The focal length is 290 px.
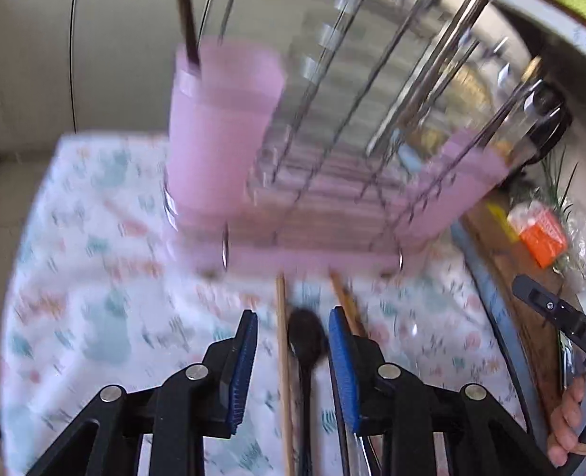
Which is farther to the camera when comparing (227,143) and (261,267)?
(261,267)

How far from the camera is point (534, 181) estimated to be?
0.493 meters

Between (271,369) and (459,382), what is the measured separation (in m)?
0.208

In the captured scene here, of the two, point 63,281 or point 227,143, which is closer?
point 227,143

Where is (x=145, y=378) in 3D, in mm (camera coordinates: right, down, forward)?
(-104, 98, 169)

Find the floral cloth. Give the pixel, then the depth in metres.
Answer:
(93, 299), 0.186 metres

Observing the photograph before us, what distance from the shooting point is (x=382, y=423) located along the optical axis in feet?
0.206

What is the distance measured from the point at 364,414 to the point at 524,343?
1.332 feet

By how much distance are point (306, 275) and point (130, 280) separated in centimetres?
15.6

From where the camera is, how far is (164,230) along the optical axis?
212 millimetres

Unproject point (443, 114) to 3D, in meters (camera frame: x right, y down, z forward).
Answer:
(0.291, -0.240, 0.479)

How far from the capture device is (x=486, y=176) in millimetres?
199

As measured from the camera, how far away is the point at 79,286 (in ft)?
0.606

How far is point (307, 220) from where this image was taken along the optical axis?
25.8cm

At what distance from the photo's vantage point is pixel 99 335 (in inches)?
6.77

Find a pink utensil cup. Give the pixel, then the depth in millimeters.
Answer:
[221, 124], 135 millimeters

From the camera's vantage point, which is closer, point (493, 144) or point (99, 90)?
point (493, 144)

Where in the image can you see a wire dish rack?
[340,128]

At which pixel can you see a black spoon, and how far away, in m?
[307, 347], 0.222 m

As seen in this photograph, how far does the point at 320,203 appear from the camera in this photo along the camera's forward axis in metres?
0.273

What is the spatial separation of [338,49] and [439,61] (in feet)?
1.630

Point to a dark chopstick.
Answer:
(188,19)
